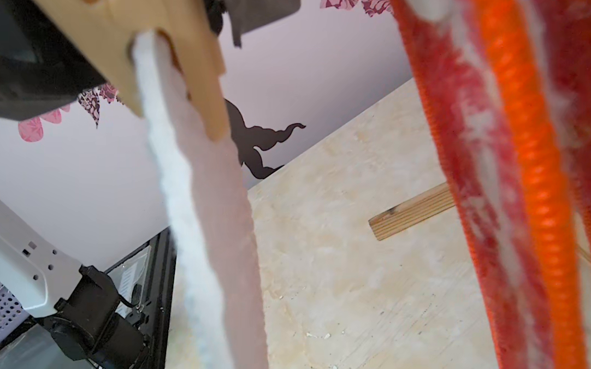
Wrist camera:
<question>Say the depth of the surface at 116,234.</question>
<answer>74.4 cm</answer>
<question>Say the depth of the surface at 69,169.</question>
<answer>67.3 cm</answer>
<question>Say the depth of the surface at 78,161.</question>
<answer>67.1 cm</answer>
<question>Say the depth of the surface at 318,354.</question>
<answer>35.3 cm</answer>
<question>Say the depth of the surface at 348,138.</question>
<answer>63.2 cm</answer>
<question>Say the depth of the surface at 296,341.</question>
<answer>37.7 cm</answer>
<question>What is the distance between the camera and the surface at 70,267?</question>
<answer>39.9 cm</answer>
<question>Taking depth into account, what's the distance between the surface at 78,161 and the surface at 69,169?</question>
<answer>2.5 cm</answer>
